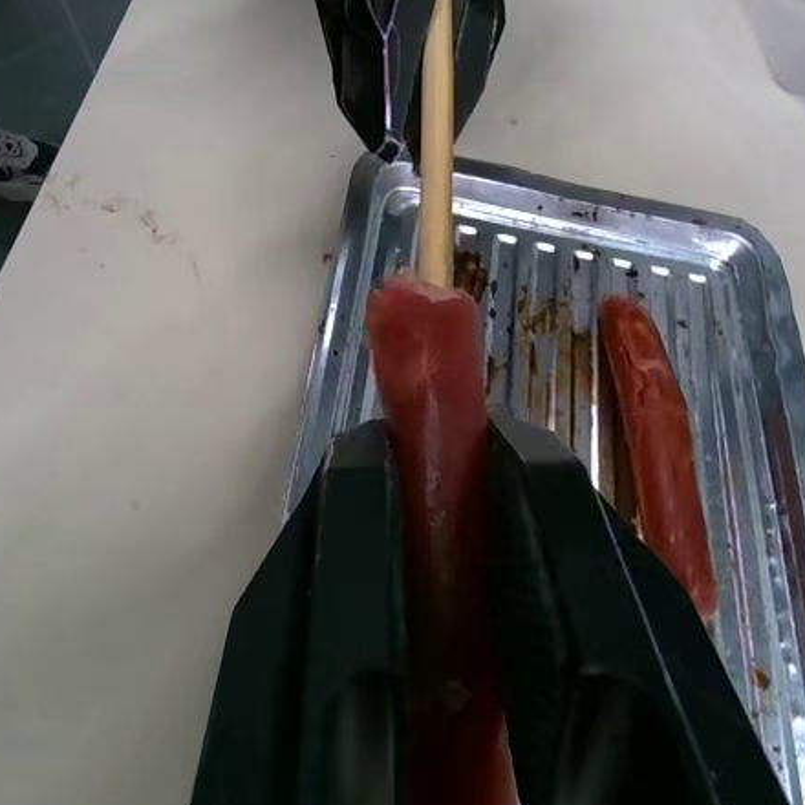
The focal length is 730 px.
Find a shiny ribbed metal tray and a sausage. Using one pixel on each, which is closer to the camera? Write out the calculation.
Shiny ribbed metal tray: pixel (546, 246), depth ≈ 22.4 cm
Sausage: pixel (655, 414), depth ≈ 18.9 cm
Depths: 18.9 < 22.4
Closer: sausage
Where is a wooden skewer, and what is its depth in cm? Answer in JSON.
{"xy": [436, 240], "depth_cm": 11.9}
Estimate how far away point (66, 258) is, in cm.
20.1
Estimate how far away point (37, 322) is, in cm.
19.0
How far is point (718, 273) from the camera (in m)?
0.229
